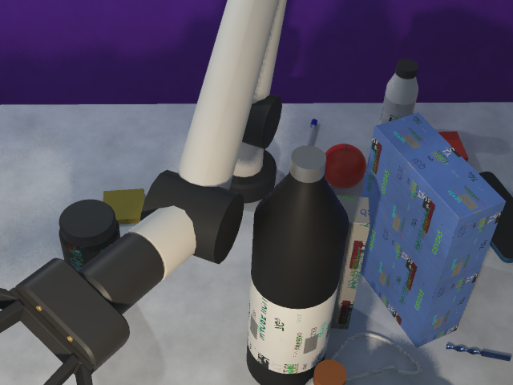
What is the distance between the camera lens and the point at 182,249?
679mm

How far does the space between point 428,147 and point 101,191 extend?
18.25 inches

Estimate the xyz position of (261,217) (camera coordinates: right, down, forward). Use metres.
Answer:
(0.005, 0.023, 0.696)

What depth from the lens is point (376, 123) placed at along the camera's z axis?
1.175 meters

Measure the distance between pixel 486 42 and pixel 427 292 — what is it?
0.670 meters

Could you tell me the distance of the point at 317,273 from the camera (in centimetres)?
70.0

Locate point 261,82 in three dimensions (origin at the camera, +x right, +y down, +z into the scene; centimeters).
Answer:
(0.6, -13.5, 94.5)

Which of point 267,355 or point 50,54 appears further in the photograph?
point 50,54

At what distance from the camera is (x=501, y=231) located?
1016mm

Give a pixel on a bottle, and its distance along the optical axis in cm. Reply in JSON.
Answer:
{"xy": [401, 91], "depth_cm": 107.4}

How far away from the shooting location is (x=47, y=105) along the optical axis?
46.24 inches

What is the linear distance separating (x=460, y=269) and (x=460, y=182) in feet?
0.322

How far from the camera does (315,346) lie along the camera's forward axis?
793mm

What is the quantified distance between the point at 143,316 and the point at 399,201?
327mm

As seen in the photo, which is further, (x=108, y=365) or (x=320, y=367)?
(x=108, y=365)

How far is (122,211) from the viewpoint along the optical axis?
3.326ft

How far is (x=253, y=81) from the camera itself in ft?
2.515

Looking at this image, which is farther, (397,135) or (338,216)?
(397,135)
